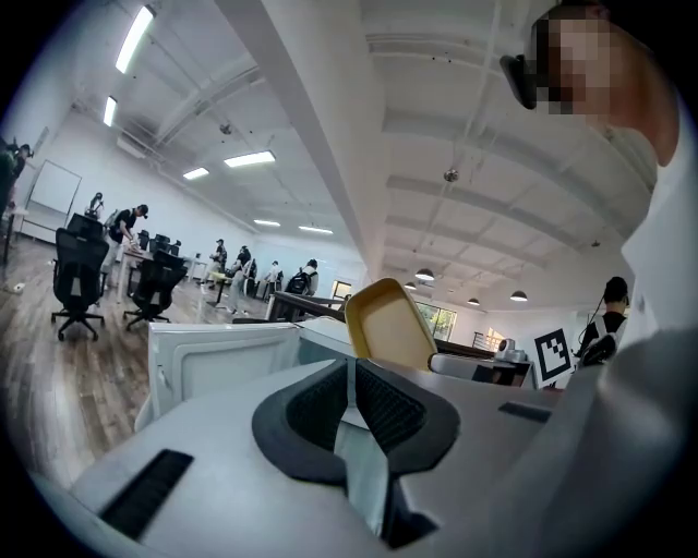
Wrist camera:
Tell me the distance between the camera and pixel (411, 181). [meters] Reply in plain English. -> Relative to the camera, pixel (411, 181) sits at a depth of 3.11 m.
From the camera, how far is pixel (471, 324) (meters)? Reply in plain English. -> The distance between the lens and pixel (471, 324) is 5.38 m.
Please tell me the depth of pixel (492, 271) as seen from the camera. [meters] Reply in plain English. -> The estimated depth of pixel (492, 271) from the camera is 4.63 m.
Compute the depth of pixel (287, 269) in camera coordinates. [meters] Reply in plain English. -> Seen from the camera, pixel (287, 269) lies at a depth of 5.63 m.
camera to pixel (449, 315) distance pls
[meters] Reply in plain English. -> As far as I can tell, pixel (449, 315) is 5.52 m from the camera.
